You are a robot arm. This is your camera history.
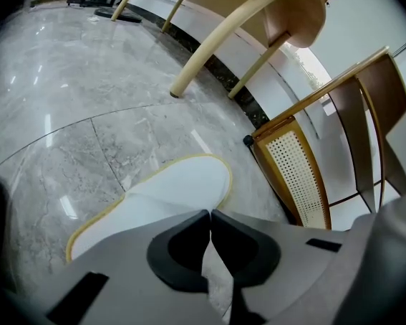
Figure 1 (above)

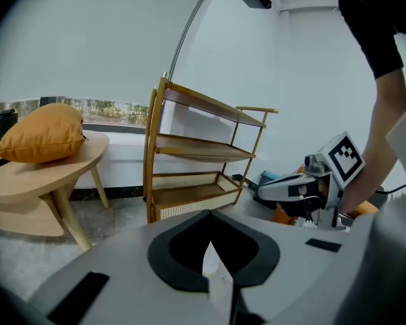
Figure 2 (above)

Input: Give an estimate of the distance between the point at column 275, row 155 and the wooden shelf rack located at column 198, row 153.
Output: About 39.3 inches.
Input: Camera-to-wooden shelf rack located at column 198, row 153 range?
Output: About 17.3 inches.
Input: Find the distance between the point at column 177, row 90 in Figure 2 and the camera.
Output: About 12.0 inches.
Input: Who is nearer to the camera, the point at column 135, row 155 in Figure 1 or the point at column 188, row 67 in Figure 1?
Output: The point at column 135, row 155 in Figure 1.
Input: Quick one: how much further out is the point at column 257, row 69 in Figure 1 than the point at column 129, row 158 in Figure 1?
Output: About 9.6 inches.
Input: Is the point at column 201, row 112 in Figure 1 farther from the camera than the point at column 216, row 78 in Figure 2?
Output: No.
